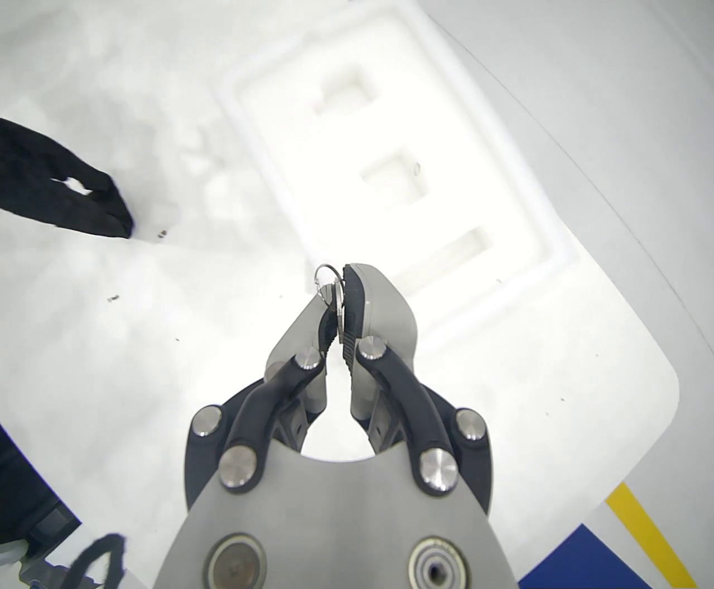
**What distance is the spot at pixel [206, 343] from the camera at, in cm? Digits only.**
25.8

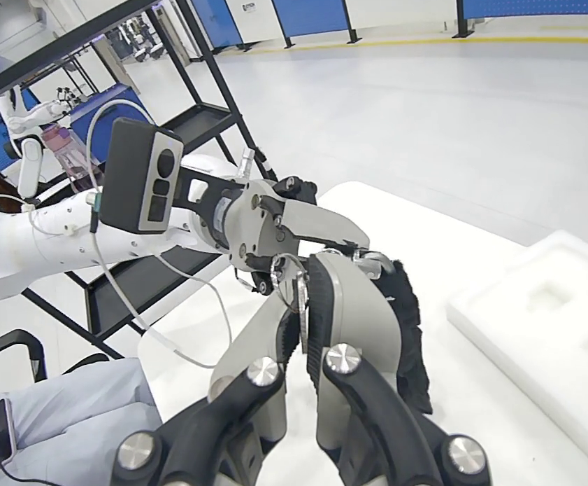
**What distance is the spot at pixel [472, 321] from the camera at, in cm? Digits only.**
40.1

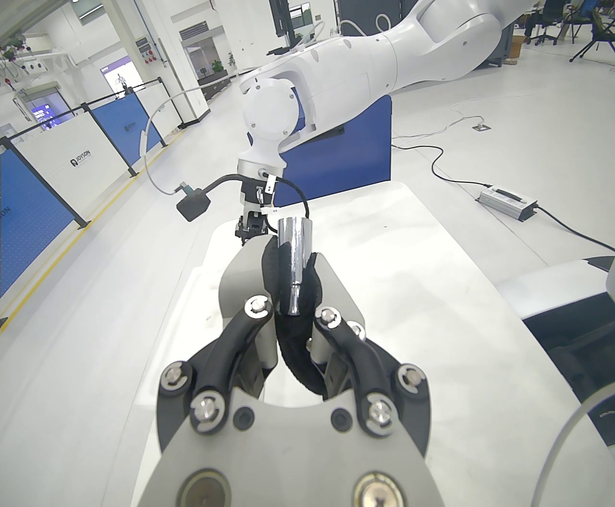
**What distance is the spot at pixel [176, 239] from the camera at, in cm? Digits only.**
197.0

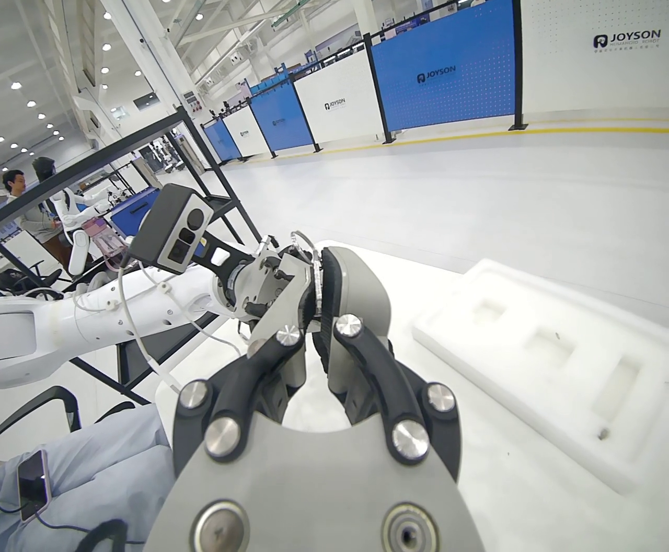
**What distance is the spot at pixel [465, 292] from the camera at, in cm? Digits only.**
42.8

